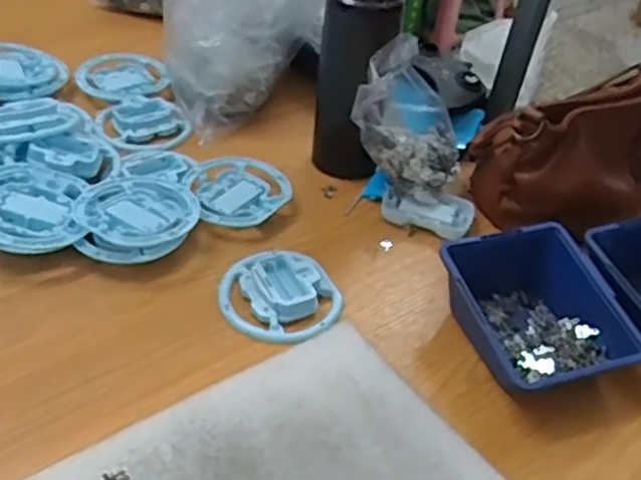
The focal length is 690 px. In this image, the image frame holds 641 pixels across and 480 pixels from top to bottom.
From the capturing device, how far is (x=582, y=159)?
0.635 metres

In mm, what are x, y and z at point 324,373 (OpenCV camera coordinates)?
(3, 101, 522)

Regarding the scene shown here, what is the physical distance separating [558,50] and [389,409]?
2.022m

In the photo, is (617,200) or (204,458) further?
(617,200)

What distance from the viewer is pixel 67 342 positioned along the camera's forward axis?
53.3 cm

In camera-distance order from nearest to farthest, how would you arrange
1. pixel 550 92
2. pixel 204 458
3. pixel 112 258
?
pixel 204 458 → pixel 112 258 → pixel 550 92

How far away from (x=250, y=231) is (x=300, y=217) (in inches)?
2.09

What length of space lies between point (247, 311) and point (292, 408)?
0.101 metres

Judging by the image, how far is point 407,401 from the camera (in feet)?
1.679

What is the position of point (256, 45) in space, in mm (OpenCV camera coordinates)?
(-69, -211, 745)

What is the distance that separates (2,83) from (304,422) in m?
0.512

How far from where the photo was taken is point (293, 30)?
82.6 centimetres

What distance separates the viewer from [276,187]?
0.674 m

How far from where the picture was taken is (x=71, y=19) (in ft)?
3.115

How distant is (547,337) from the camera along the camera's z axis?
567 mm

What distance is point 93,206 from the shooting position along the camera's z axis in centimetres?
60.3

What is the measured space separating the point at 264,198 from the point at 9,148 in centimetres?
24.5

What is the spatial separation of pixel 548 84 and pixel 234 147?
5.532ft

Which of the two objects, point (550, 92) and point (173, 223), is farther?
point (550, 92)

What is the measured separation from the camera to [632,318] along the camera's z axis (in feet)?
1.750

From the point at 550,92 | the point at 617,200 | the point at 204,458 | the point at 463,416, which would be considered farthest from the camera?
the point at 550,92

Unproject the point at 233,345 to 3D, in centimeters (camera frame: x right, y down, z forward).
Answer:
(-7.0, 8.5, 55.1)
